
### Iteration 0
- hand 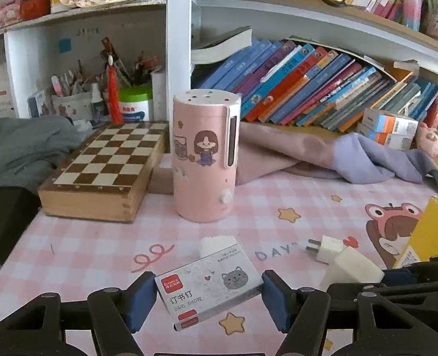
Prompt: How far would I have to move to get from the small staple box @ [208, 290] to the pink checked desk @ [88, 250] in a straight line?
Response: About 0.247 m.

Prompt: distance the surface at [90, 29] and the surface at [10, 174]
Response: About 0.520 m.

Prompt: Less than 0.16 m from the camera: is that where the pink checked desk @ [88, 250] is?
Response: No.


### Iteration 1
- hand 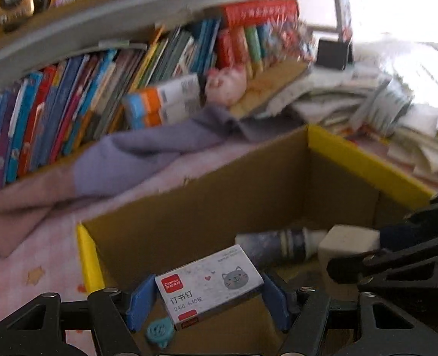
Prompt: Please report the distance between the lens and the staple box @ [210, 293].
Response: About 0.131 m.

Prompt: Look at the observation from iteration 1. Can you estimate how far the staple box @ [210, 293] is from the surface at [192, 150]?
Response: About 0.398 m.

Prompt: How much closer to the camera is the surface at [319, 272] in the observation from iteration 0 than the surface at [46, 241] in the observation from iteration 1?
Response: 0.064 m.

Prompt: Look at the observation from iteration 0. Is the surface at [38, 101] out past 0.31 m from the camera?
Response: Yes.

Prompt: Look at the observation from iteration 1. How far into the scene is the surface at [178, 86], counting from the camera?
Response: About 0.524 m.

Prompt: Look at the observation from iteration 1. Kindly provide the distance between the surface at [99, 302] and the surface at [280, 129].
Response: About 0.477 m.

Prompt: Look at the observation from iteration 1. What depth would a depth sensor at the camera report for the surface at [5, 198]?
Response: About 0.384 m.

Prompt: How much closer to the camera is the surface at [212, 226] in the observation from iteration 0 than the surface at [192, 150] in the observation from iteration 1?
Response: 0.136 m.

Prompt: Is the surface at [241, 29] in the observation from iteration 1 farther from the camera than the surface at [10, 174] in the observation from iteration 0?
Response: Yes.

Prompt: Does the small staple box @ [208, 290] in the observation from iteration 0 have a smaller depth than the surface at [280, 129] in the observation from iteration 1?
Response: Yes.

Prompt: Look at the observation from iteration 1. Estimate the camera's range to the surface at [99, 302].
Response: About 0.083 m.

